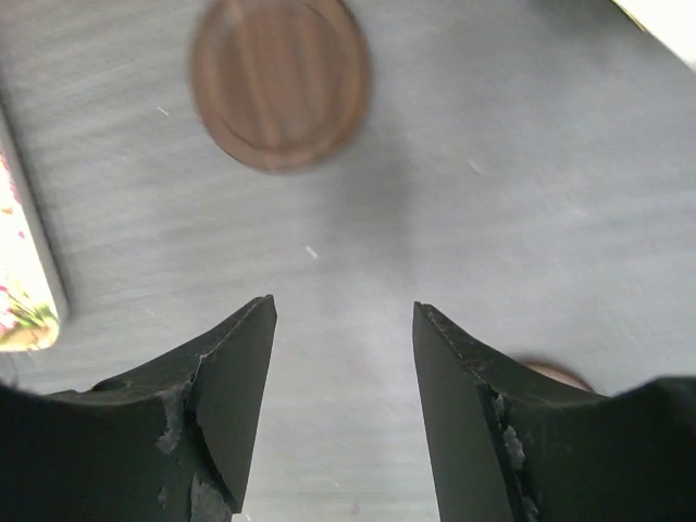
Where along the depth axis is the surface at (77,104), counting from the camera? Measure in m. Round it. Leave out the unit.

0.23

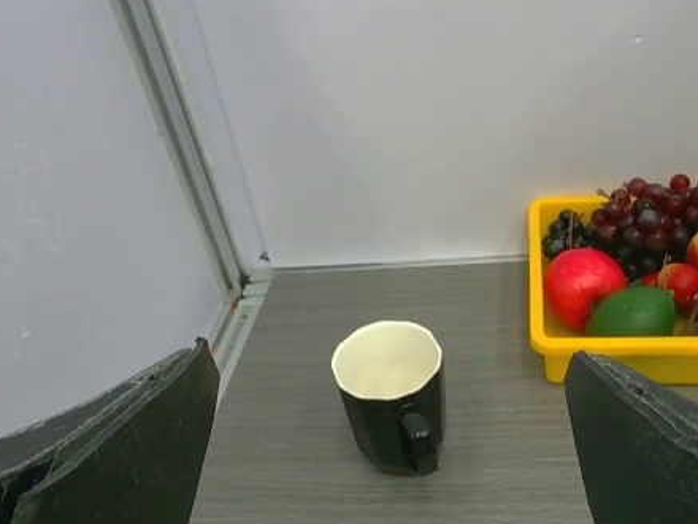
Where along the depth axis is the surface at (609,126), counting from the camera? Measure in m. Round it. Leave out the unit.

0.64

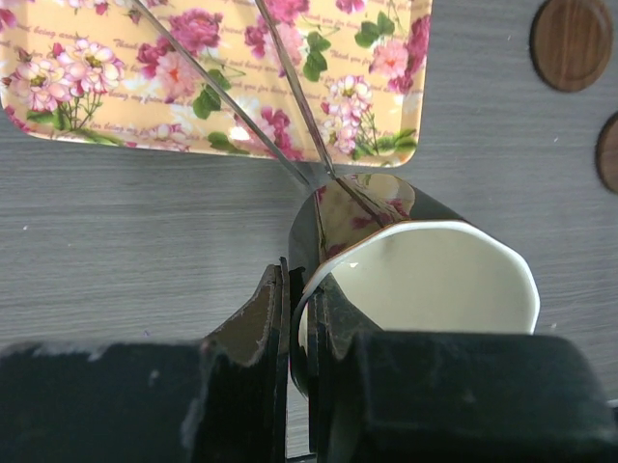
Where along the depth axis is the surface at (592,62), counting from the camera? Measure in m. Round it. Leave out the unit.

0.36

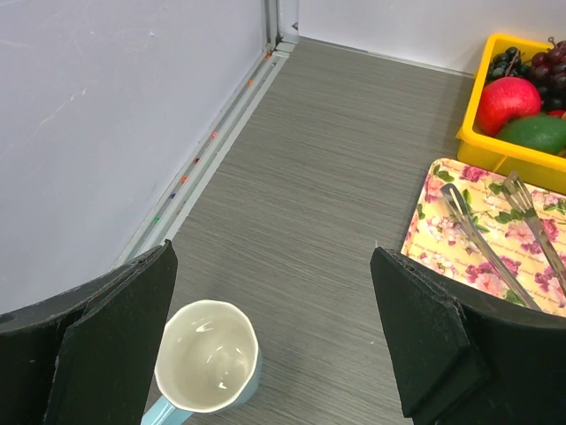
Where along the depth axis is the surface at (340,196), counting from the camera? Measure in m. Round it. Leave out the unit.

0.47

